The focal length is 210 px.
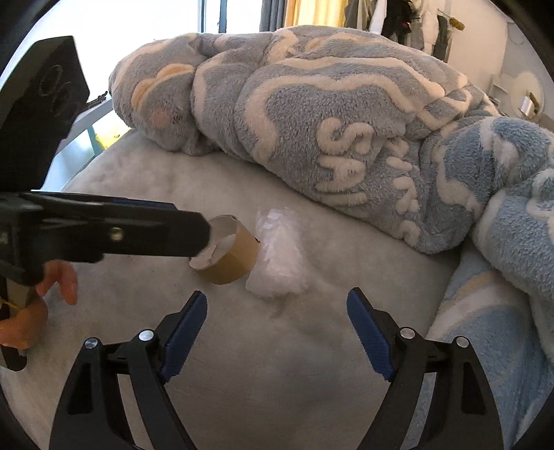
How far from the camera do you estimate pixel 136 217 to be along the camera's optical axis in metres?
0.061

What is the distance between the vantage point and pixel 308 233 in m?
0.179

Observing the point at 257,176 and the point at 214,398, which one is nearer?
the point at 214,398

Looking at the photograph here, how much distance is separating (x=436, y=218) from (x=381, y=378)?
5.90 inches

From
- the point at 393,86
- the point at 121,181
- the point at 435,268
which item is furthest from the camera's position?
the point at 121,181

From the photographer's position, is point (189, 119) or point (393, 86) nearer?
point (393, 86)

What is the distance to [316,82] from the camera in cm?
15.2

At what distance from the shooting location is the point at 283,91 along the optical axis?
156 mm

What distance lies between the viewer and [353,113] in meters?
0.149

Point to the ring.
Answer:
[231,258]

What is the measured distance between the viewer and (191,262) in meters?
0.132

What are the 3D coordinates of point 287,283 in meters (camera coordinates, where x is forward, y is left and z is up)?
(0.128, -0.007, -0.031)

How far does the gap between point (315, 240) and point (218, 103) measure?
15.6 cm

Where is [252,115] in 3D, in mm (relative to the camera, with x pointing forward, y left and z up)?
(164, 21, 103)

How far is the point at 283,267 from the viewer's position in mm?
128

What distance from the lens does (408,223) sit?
17.5 cm

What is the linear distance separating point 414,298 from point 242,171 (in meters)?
0.211

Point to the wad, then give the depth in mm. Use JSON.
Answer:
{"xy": [278, 257], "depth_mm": 131}

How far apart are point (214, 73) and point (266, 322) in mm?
236

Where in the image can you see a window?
[222,17]
